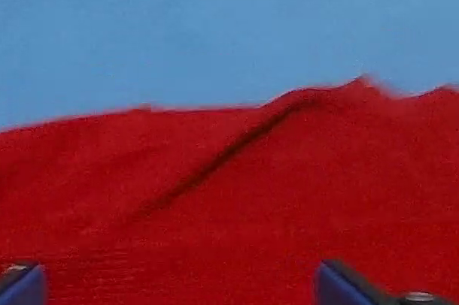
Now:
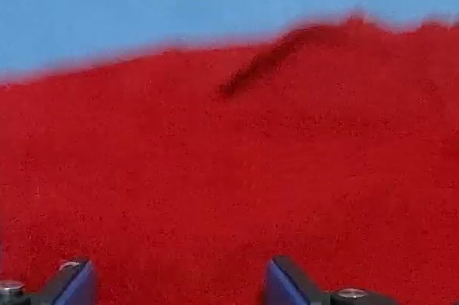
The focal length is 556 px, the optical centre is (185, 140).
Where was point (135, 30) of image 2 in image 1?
[111, 82]
